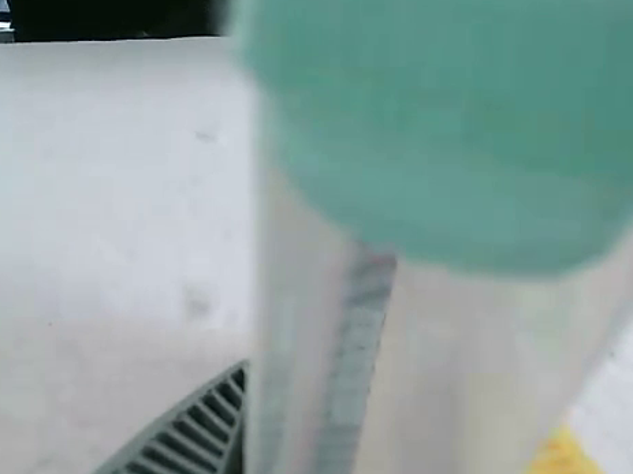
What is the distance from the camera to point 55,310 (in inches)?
10.63

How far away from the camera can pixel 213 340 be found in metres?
0.27

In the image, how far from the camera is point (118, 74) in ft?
1.33

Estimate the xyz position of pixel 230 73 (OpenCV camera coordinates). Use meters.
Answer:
(-0.058, -0.111, 0.418)

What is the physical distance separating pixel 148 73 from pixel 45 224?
0.484 feet

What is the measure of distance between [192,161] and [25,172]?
0.09m

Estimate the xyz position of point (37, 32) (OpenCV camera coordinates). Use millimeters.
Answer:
(-266, -196, 594)

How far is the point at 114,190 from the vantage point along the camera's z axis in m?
0.33

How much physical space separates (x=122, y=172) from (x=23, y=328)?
107 millimetres

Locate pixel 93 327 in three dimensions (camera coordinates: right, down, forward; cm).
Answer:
(-9.6, 3.9, 26.5)

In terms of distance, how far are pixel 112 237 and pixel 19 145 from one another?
9.2cm

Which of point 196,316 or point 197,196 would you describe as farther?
point 197,196

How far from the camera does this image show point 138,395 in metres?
0.24

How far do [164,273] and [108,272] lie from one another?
0.084 ft

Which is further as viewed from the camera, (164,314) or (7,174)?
(7,174)

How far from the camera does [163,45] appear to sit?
436 millimetres

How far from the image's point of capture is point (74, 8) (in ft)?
1.87

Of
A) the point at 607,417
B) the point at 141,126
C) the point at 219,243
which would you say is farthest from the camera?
the point at 141,126

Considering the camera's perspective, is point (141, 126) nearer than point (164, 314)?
No

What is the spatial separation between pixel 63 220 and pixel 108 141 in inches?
2.62

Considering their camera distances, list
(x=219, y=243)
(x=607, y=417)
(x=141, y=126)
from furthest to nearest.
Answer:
1. (x=141, y=126)
2. (x=219, y=243)
3. (x=607, y=417)

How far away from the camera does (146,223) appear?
0.31 meters

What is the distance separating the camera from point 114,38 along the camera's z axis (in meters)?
0.59
